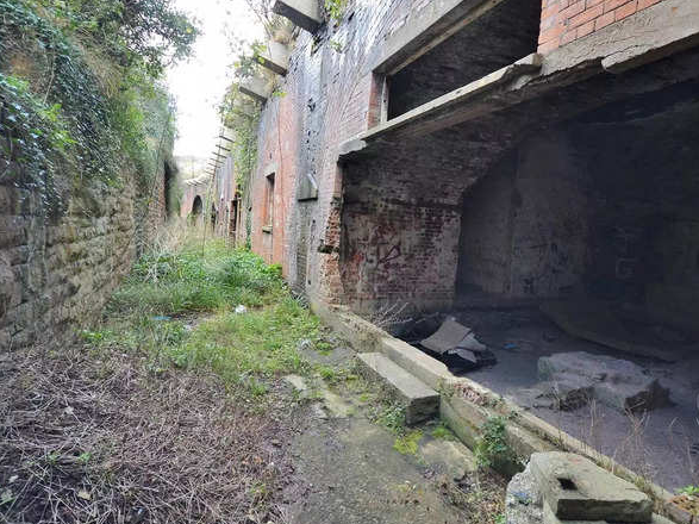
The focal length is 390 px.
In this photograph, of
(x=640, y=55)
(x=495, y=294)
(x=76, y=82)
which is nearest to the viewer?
(x=640, y=55)

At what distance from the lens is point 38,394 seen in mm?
2302

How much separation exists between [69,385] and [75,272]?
2187mm

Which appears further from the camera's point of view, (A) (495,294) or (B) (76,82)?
(A) (495,294)

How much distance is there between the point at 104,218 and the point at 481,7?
5309 mm

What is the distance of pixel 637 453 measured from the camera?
9.87 ft

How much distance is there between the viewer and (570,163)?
8.42 metres

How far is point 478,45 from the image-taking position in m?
5.32

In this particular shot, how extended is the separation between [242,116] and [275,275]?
747 cm

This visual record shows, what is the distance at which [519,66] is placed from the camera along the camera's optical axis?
2.84 meters

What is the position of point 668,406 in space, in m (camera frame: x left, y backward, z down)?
(-3.88, -4.65, 1.75)

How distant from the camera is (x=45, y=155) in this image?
3.26 metres

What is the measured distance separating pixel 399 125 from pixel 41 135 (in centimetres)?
341

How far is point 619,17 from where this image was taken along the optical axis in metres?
2.28

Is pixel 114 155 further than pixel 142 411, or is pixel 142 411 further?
pixel 114 155

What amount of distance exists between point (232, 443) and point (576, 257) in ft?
28.0

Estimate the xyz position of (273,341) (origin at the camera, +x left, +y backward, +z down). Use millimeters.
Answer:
(1051, -5566, 1103)

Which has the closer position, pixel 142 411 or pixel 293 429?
pixel 142 411

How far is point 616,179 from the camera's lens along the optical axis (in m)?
8.43

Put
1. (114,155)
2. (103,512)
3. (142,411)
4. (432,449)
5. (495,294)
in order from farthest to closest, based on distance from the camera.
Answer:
(495,294) > (114,155) > (432,449) > (142,411) > (103,512)

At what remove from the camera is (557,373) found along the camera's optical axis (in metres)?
4.96

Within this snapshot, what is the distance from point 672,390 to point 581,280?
4.05 metres

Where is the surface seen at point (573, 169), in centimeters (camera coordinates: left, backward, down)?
(-498, -847, -205)
